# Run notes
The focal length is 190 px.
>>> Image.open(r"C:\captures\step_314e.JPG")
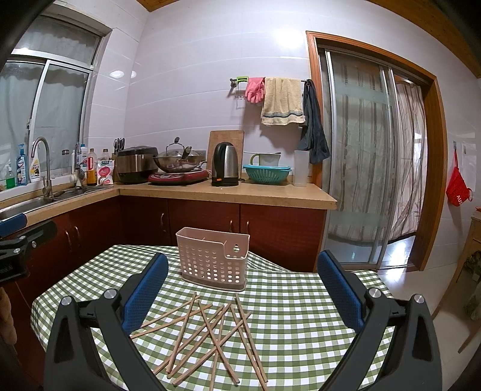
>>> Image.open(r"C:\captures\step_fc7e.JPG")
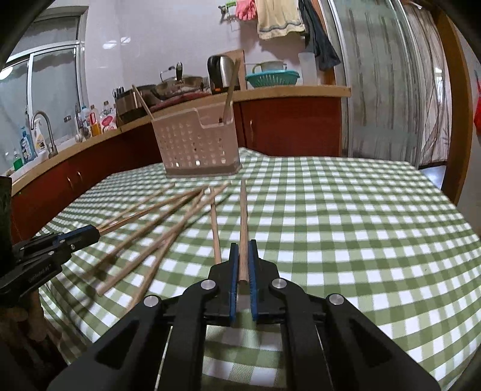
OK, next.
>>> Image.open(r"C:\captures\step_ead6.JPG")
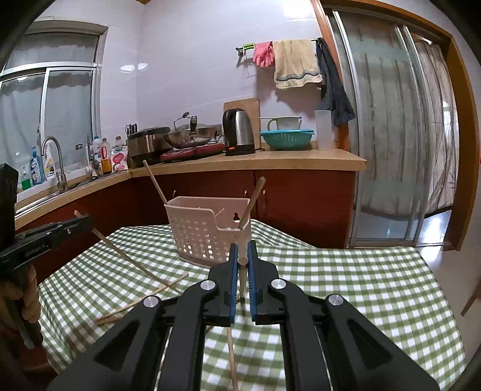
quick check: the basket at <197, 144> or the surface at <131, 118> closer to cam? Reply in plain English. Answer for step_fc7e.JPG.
the basket at <197, 144>
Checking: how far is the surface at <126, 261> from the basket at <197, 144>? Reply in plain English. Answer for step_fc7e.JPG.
Best guess: 10.0 inches.
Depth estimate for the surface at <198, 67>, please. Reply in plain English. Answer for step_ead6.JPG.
Close to 44.2 inches.
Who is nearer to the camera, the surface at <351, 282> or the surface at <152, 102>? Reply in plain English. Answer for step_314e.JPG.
the surface at <351, 282>
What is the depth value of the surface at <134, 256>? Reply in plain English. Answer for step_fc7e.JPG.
Maybe 7.7 inches.
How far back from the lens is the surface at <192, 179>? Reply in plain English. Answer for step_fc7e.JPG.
Close to 15.2 inches.
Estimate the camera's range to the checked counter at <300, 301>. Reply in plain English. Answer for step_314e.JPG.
The camera is 16.1 inches from the checked counter at <300, 301>.
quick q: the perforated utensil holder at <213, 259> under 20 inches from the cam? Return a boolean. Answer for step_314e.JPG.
true
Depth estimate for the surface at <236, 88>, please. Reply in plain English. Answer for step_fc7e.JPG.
Looks like 30.2 inches.
